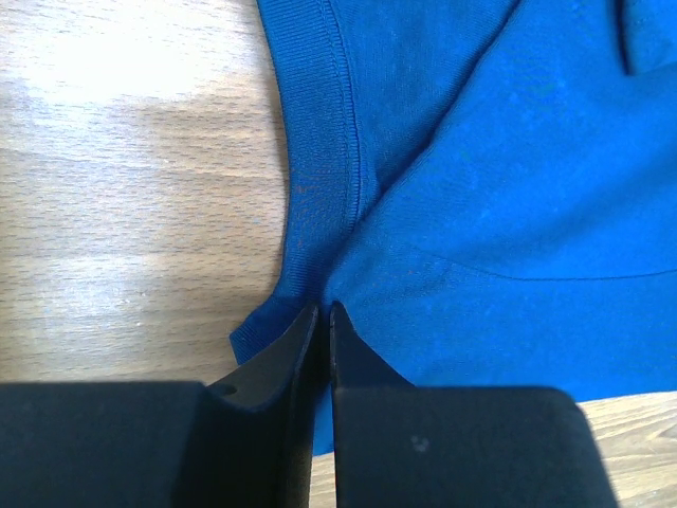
Question: depth from camera for the surface at x=413, y=70
[A] 14 cm
[B] 26 cm
[C] 50 cm
[D] 7 cm
Answer: [A] 14 cm

Question: Estimate the distance that separates the surface at x=374, y=104 and the surface at x=130, y=122.
[A] 16 cm
[B] 8 cm
Answer: [B] 8 cm

Question: I'd like to know which is nearer the camera: the surface at x=130, y=122 or the surface at x=541, y=261.
[A] the surface at x=541, y=261
[B] the surface at x=130, y=122
Answer: [B] the surface at x=130, y=122

Question: How far is the surface at x=374, y=104 from where the picture was taken?
[A] 7 cm
[B] 14 cm
[C] 4 cm
[D] 24 cm
Answer: [B] 14 cm

Question: Now determine: the surface at x=659, y=262 or the surface at x=418, y=82, which is farther from the camera?
[A] the surface at x=418, y=82
[B] the surface at x=659, y=262
Answer: [B] the surface at x=659, y=262

Question: How far into the scene is the surface at x=404, y=428, counting from the camera?
[A] 1 cm
[B] 3 cm
Answer: [B] 3 cm

Question: I'd like to know the distance between the surface at x=659, y=262 and the surface at x=418, y=82.
[A] 6 cm
[B] 4 cm
[C] 15 cm
[D] 10 cm
Answer: [C] 15 cm

